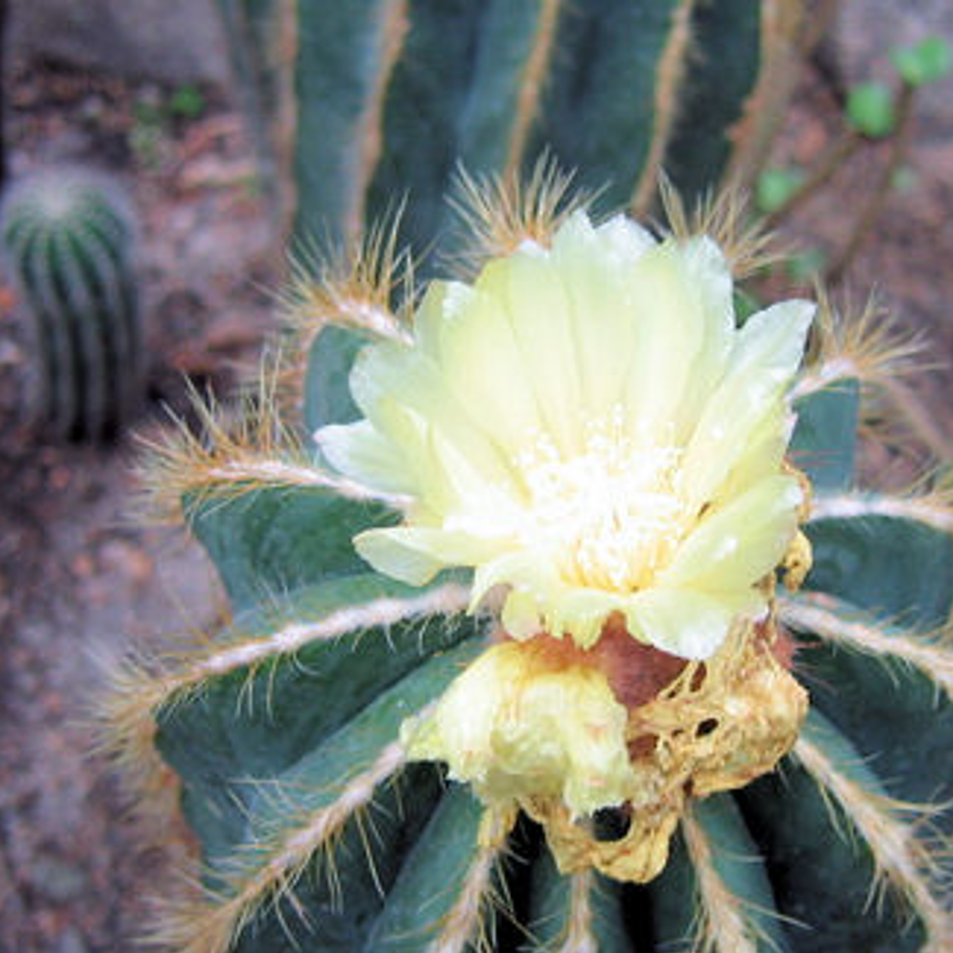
A straight line from the flower center seen at (x=605, y=505) to the cactus flower seen at (x=582, y=499) would be 0.003 metres long.
From the viewpoint of this photo, the cactus flower seen at (x=582, y=499) is 0.294 metres away.
The range from the camera to the flower center seen at (x=605, y=505) is 0.292 metres.
Looking through the camera, pixel (x=497, y=388) is about 0.299 metres away.
From the look of it, the small cactus in background seen at (x=77, y=297) is 0.536 metres from the camera.
Given pixel (x=634, y=344) and pixel (x=80, y=315), the farther one from the lens is pixel (x=80, y=315).
